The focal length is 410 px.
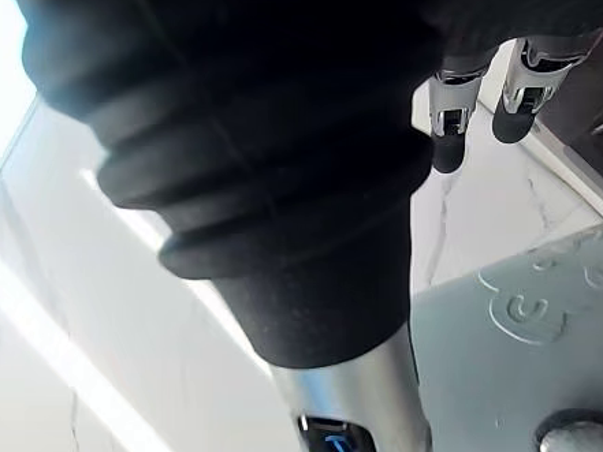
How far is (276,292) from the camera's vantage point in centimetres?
6.2

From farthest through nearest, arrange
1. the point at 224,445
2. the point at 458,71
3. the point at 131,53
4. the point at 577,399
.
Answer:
1. the point at 224,445
2. the point at 458,71
3. the point at 577,399
4. the point at 131,53

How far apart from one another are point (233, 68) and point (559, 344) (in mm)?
91

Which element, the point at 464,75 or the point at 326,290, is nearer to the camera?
the point at 326,290

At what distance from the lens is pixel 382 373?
2.66 inches

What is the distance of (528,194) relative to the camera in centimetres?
52.7

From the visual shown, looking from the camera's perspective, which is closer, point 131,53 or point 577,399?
point 131,53

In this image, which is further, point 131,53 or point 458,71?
point 458,71

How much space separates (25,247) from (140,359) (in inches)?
11.33

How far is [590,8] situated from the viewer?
0.282 feet

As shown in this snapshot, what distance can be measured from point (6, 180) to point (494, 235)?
0.794m

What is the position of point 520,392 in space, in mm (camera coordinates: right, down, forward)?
(51, 38, 90)

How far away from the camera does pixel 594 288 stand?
9.2cm

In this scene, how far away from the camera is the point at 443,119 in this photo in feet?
0.534

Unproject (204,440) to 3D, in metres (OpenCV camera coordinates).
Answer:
(-0.143, 0.317, 0.586)

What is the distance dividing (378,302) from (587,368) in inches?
2.31

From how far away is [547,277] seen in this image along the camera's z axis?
100mm

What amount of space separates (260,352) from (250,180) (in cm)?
3.3

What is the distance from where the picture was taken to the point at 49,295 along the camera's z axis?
698mm

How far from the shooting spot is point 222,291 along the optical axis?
0.067 m

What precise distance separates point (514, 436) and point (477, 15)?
0.292ft

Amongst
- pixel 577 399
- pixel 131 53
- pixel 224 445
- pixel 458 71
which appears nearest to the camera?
pixel 131 53

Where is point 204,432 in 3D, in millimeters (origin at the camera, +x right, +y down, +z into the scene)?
(-143, 306, 588)
